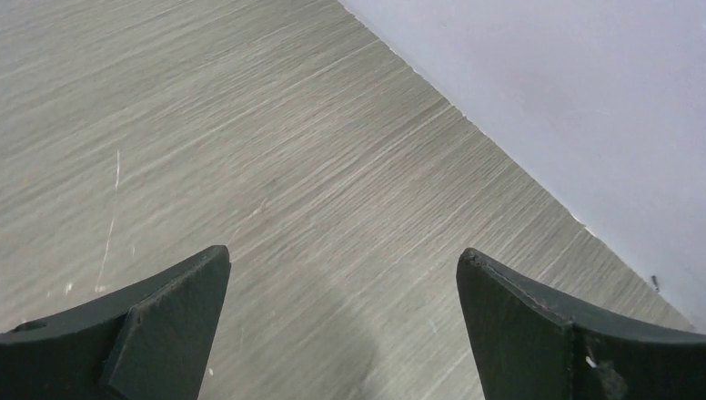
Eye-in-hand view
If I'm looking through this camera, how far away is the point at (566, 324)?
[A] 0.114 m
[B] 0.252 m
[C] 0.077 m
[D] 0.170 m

C

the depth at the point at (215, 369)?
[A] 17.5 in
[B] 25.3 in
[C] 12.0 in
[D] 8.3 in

D

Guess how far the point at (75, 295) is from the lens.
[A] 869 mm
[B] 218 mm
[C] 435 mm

B

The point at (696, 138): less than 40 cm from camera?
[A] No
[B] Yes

B

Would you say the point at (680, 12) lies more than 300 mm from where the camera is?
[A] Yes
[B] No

B

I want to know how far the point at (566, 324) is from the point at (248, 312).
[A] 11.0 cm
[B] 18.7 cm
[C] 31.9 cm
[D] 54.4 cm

B

